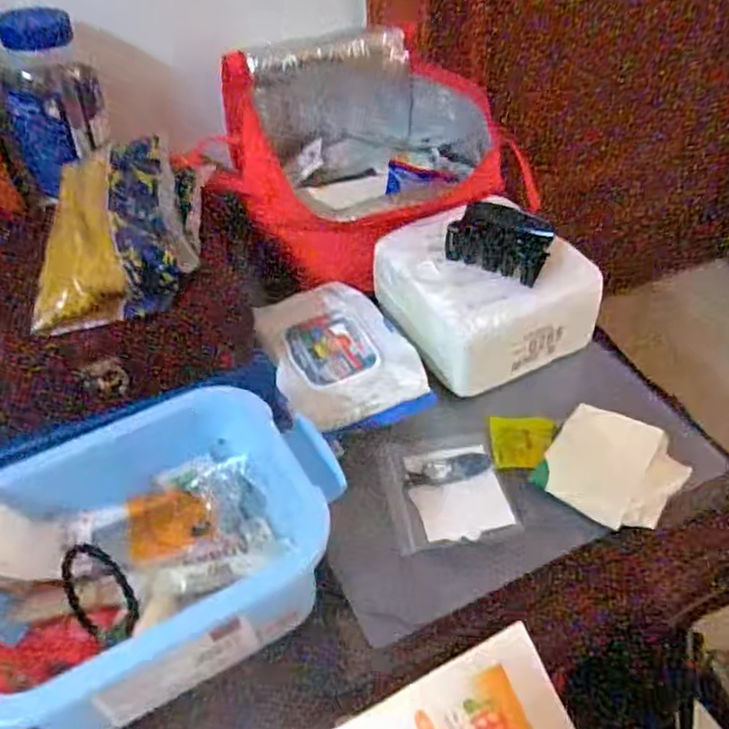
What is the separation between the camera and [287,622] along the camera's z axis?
1.270ft

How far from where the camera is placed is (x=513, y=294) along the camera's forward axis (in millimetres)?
503

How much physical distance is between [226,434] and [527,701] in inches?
10.04

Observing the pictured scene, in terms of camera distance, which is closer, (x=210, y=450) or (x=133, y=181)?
(x=210, y=450)

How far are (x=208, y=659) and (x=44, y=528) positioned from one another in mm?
127

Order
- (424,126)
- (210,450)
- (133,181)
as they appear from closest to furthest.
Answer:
(210,450) < (133,181) < (424,126)

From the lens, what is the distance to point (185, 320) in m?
0.485

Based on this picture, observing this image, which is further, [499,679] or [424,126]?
[424,126]

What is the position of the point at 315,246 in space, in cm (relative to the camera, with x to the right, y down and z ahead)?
(-4.4, -10.7, 58.6)

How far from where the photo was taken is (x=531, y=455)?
487mm

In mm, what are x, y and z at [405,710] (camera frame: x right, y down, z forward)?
(24, 206, 386)

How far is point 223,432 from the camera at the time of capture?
17.15 inches

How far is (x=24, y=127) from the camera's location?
0.573 meters

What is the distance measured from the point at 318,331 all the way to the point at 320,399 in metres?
0.082

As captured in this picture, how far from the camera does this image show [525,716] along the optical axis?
0.400 m

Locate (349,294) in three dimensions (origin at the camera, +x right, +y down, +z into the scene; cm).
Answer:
(-1.3, -6.2, 57.8)

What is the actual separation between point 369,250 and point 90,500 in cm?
31.7

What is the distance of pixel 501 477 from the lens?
47.4 cm

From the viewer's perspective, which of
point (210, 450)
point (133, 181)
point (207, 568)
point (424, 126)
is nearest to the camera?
point (207, 568)

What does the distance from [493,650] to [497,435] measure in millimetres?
159

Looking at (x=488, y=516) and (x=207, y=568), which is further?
(x=488, y=516)

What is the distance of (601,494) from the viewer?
44.2cm

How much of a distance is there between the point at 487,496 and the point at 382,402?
10.1 centimetres
